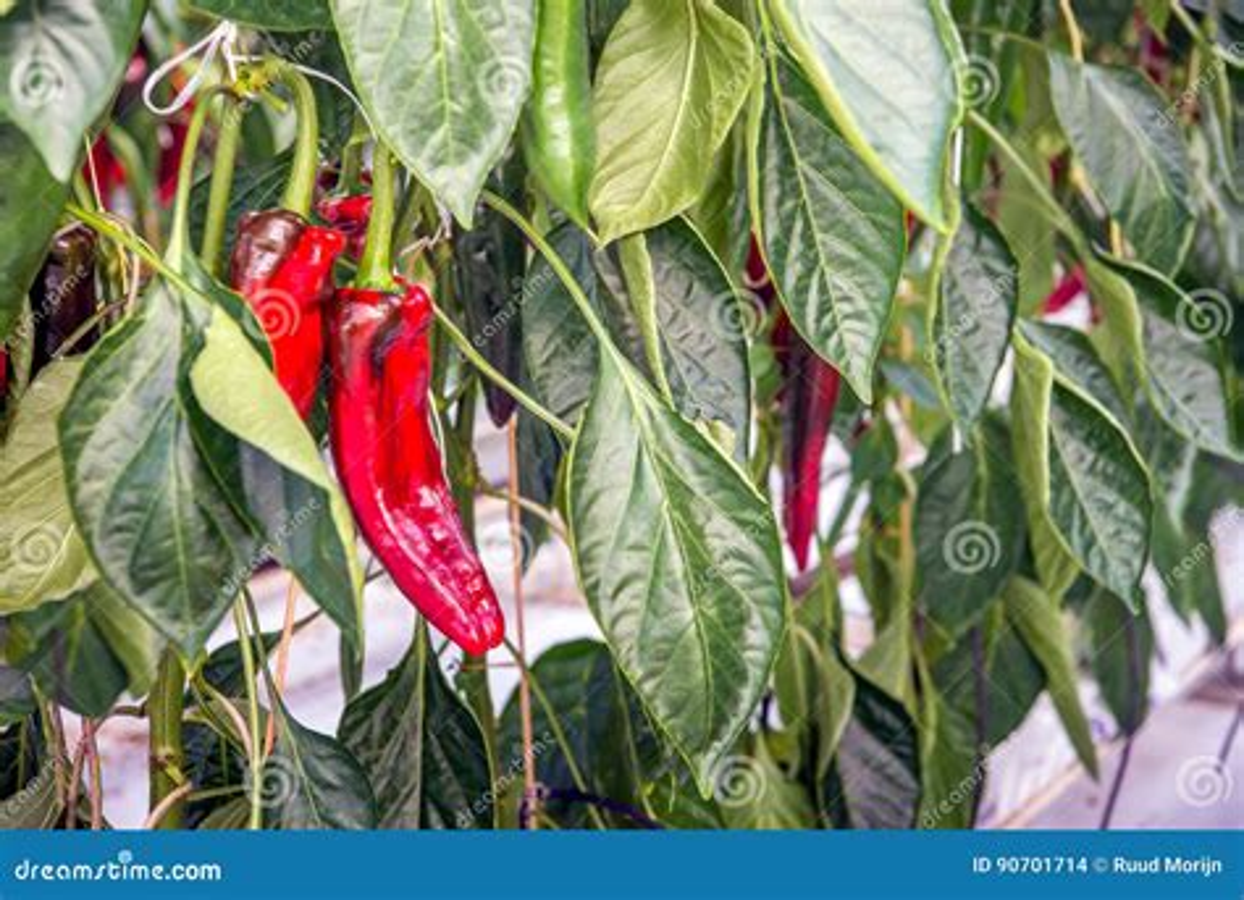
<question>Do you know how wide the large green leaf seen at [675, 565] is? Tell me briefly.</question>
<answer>Approximately 0.08 m.</answer>
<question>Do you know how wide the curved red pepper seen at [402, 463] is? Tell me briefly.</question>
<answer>Close to 0.05 m.</answer>
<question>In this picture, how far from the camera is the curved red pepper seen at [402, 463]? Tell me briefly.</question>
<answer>1.30 m, roughly.</answer>
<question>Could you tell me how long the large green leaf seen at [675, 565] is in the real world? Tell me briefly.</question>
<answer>Somewhere around 0.17 m.</answer>
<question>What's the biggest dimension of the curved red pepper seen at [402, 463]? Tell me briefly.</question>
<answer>That's around 0.17 m.</answer>
